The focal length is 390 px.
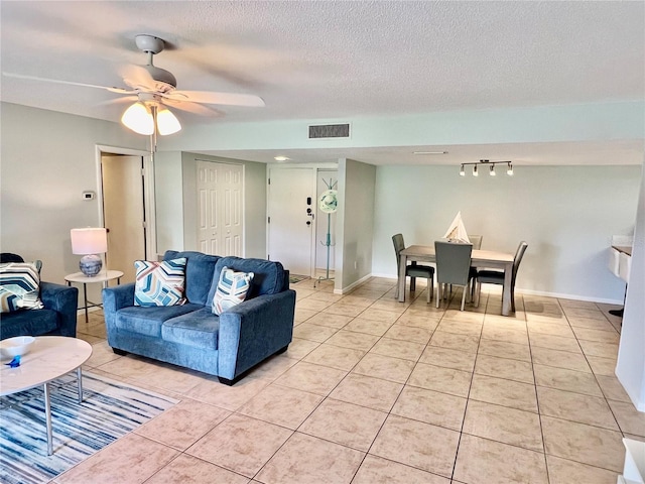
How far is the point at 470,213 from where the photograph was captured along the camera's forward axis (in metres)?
6.20

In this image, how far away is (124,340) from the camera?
10.8ft

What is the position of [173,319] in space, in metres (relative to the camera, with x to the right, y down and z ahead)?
(-1.20, 0.62, 3.13)

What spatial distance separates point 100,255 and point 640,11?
512 centimetres

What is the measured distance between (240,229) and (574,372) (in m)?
4.95

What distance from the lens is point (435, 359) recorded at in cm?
349

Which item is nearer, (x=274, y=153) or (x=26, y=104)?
(x=26, y=104)

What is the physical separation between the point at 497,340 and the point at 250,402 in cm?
267

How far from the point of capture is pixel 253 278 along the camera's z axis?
10.9ft

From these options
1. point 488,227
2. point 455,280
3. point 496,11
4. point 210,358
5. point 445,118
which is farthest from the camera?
point 488,227

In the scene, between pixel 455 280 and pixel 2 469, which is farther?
pixel 455 280

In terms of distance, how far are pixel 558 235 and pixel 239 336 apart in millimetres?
5045

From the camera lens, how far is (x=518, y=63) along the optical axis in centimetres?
234

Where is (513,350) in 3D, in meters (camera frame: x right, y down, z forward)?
(1.85, 1.05, 3.76)

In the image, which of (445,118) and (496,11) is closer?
(496,11)

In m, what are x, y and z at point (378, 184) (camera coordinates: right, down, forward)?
(0.98, -1.01, 6.78)

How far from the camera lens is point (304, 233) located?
22.4 ft

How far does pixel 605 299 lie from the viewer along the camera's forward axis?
553 cm

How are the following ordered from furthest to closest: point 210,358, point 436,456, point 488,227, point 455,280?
point 488,227, point 455,280, point 210,358, point 436,456

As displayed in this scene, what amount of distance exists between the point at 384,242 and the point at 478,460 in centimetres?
485

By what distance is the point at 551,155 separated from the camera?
4.42 metres

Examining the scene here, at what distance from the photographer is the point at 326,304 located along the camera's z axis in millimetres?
5199

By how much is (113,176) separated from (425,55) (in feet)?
15.2
